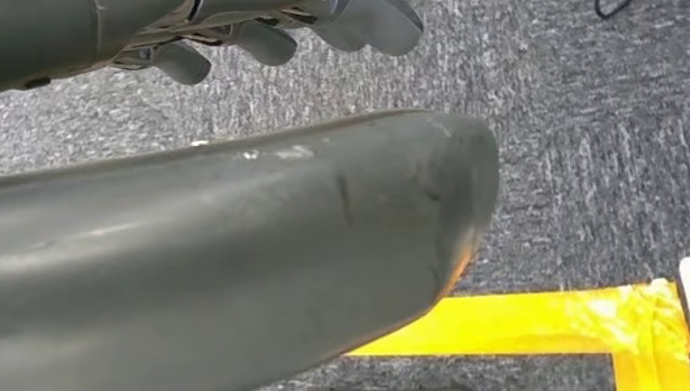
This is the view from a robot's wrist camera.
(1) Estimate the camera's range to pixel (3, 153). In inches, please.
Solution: approximately 32.3 in
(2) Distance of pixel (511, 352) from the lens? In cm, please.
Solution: approximately 57.5 cm
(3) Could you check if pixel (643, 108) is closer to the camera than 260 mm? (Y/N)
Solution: N
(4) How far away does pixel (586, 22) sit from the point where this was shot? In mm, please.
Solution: approximately 606 mm
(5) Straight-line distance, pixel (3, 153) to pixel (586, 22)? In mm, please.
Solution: approximately 821 mm
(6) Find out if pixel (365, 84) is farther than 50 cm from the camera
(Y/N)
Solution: Y
